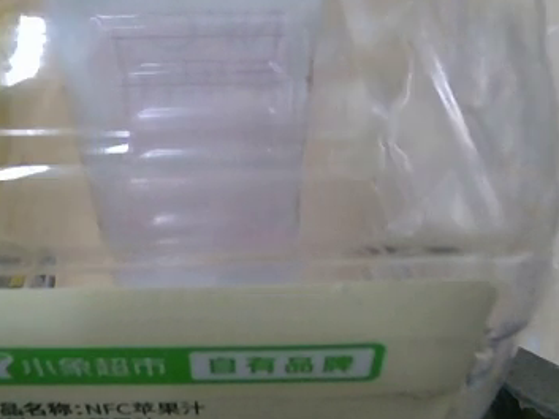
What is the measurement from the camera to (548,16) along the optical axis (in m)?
0.227

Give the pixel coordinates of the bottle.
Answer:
[205,38]

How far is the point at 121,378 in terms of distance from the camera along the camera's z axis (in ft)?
0.188

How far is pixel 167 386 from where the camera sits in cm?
5.9

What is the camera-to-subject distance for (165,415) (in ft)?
0.202
